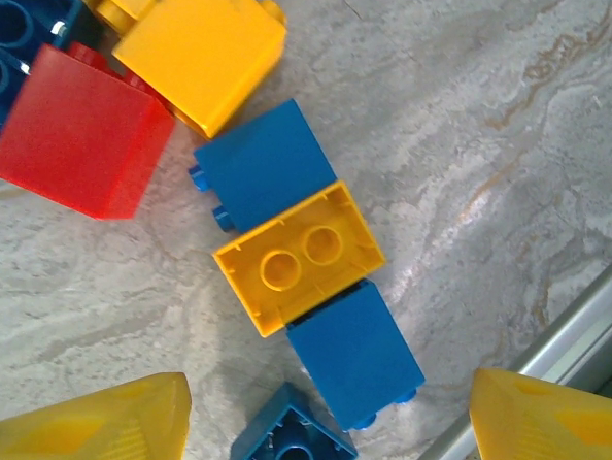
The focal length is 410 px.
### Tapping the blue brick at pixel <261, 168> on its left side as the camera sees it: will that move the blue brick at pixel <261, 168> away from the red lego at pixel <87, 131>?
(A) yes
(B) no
A

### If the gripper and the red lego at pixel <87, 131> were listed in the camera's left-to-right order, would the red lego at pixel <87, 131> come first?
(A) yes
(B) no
A

